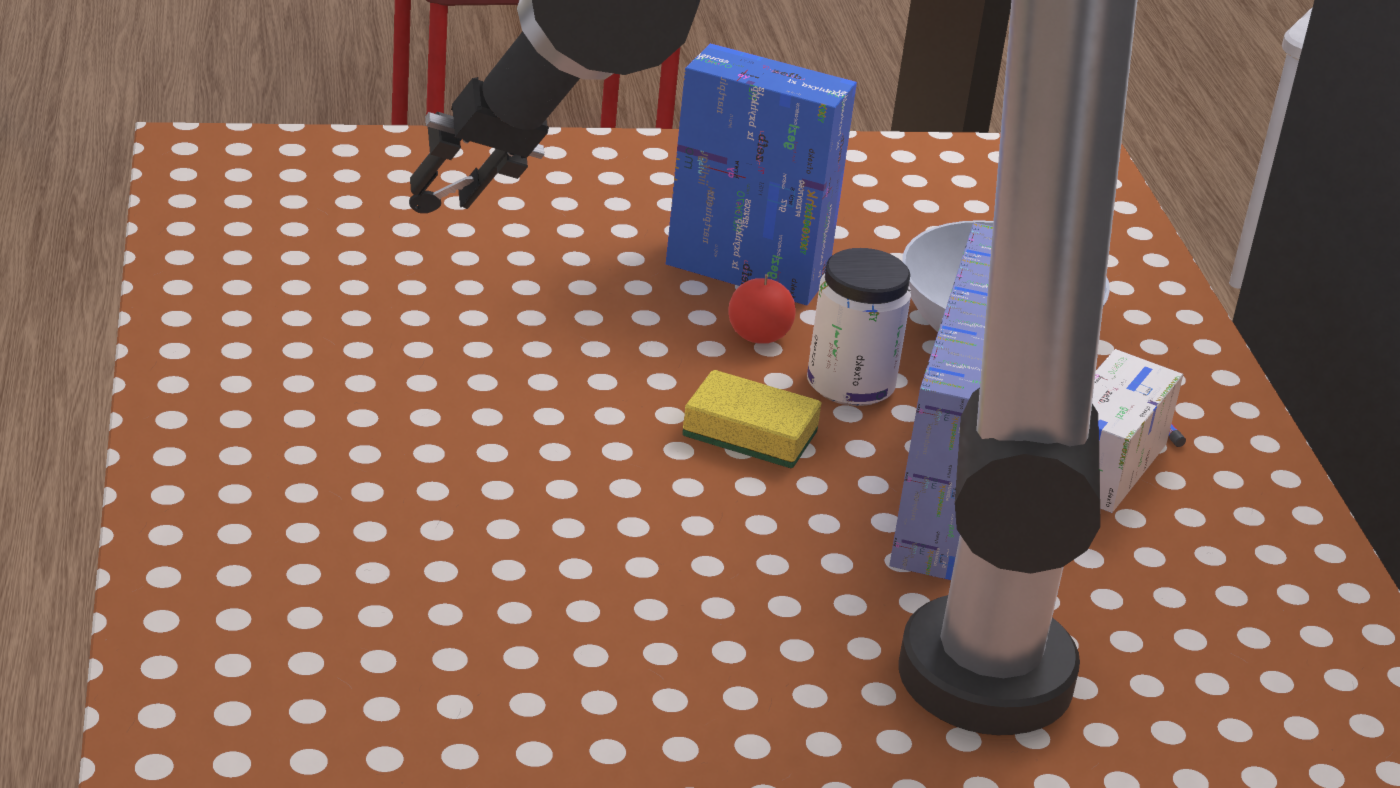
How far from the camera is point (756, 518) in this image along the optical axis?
197.5cm

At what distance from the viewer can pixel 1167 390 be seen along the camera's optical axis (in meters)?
2.056

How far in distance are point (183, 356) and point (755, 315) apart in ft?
1.663

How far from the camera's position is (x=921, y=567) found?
6.332ft

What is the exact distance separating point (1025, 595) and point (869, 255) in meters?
0.465

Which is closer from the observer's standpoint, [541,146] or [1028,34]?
[1028,34]

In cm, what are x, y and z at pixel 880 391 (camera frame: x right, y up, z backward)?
(16.0, 0.2, -212.1)

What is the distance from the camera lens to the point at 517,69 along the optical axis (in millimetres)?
1545

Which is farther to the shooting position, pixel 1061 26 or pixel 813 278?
pixel 813 278

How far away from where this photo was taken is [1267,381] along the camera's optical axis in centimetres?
222.8

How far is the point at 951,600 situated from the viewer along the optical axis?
5.847ft

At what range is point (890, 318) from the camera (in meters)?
2.078

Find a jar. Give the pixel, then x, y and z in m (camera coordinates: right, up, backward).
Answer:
(859, 326), at (0.138, 0.058, -2.076)

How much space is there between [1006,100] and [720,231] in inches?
28.48

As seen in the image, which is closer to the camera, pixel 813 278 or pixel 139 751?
pixel 139 751

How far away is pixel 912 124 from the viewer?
393.6cm

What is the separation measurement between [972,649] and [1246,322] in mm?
1115

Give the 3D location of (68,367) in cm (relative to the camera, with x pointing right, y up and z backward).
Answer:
(-93.7, 3.9, -356.2)
